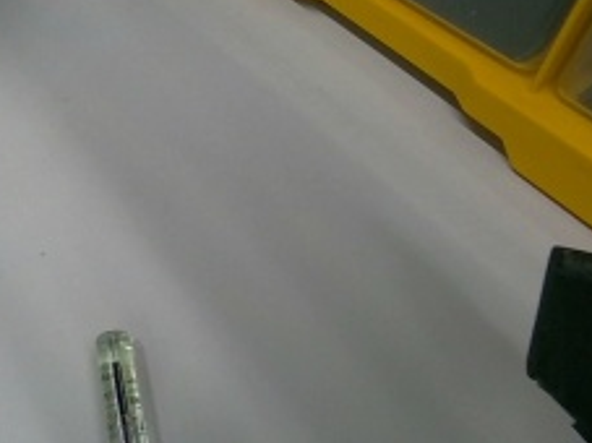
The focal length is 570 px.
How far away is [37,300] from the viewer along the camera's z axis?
17.1 centimetres

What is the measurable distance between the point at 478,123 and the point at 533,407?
10.8 centimetres

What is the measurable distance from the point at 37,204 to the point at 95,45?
0.291 ft

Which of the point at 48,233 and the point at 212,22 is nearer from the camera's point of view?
the point at 48,233

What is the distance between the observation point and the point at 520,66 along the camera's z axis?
0.209 meters

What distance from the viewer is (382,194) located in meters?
0.208

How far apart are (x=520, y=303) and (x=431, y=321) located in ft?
0.094

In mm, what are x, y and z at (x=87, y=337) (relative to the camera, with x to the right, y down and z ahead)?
(-64, 36, 166)

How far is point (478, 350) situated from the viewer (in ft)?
0.585

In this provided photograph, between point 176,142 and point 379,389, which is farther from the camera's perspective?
point 176,142

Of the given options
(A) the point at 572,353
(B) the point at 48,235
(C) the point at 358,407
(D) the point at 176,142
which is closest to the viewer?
(A) the point at 572,353

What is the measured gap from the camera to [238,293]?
0.180 metres

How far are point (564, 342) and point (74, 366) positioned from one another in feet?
0.420

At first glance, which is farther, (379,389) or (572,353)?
(379,389)

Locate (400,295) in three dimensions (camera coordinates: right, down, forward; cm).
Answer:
(3.1, 2.3, 18.6)

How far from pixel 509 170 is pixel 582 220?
28 mm

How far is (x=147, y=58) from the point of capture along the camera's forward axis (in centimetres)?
24.0

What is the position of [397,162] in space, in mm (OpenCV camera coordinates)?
(36, -21, 217)

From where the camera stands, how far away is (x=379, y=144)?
0.221m

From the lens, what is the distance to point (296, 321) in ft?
0.580

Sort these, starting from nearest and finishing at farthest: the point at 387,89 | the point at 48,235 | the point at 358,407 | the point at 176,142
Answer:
the point at 358,407 < the point at 48,235 < the point at 176,142 < the point at 387,89

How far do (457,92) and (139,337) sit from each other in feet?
0.480

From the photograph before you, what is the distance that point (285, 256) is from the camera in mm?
190
